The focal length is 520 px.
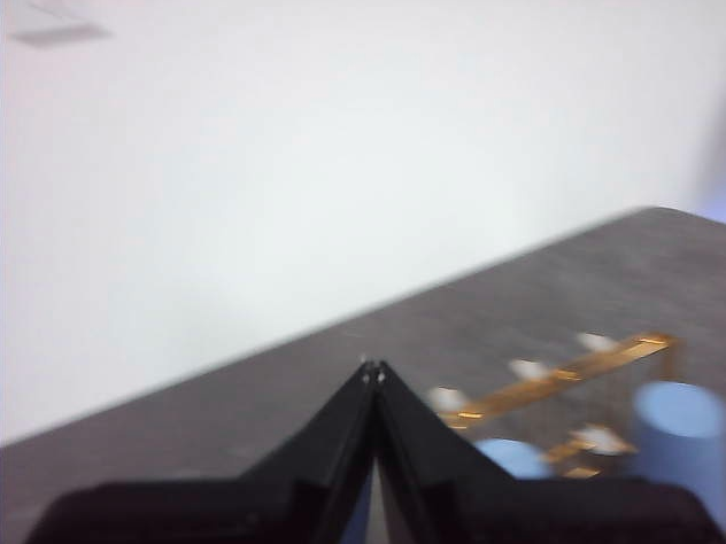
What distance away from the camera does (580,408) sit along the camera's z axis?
62.9cm

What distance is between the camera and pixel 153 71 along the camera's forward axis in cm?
64.5

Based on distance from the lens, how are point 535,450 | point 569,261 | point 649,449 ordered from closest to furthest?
point 649,449 < point 535,450 < point 569,261

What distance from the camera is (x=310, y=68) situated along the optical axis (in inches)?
28.32

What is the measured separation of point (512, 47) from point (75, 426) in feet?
2.86

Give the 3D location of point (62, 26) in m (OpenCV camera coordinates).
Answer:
(-0.334, -0.273, 0.589)

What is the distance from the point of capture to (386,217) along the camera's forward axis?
85.4 centimetres

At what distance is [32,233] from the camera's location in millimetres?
656

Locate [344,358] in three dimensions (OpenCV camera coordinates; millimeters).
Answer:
(-29, 133, 797)

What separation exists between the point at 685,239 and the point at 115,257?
94.8cm

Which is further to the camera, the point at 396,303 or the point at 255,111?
the point at 396,303

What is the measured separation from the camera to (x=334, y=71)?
0.73 meters

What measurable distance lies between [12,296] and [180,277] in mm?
202

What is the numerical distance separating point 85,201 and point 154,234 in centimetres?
9.1

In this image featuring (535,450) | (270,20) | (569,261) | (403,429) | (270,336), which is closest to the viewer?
(403,429)

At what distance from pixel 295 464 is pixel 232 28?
2.254ft

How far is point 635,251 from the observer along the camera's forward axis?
3.061ft

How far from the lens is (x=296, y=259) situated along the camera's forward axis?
81.7cm

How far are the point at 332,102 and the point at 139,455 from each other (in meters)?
0.54

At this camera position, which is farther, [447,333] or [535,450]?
[447,333]

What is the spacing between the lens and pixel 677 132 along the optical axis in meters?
1.04

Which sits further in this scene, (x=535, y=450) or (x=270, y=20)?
(x=270, y=20)

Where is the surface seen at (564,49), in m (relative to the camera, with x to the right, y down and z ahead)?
(0.335, -0.370, 0.866)
